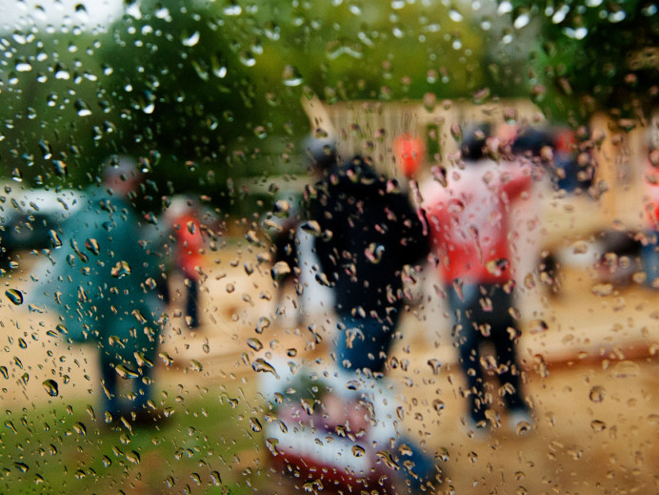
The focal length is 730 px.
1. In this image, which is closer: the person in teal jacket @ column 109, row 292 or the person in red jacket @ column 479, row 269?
The person in red jacket
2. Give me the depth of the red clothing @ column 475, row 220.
4.07 m
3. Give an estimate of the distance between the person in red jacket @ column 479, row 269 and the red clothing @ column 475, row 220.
0.28 m
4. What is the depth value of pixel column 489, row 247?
4.10 m
